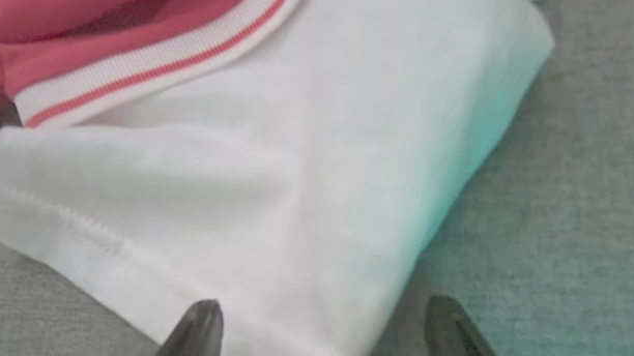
The distance from the camera to point column 22, row 283 comes out to 0.136m.
Between point column 289, row 122 and point column 604, row 345, the one lying at greater depth is point column 289, row 122.
The depth at point column 27, row 166 is 0.129m.
The estimated depth of point column 347, row 217 from the camera is 0.096m.
The distance from the camera to point column 497, row 7 comes out to 0.102m.
Looking through the camera, point column 423, row 63 is about 0.099m away.
Going straight from point column 604, row 345 to point column 347, row 217 covers 0.053m.
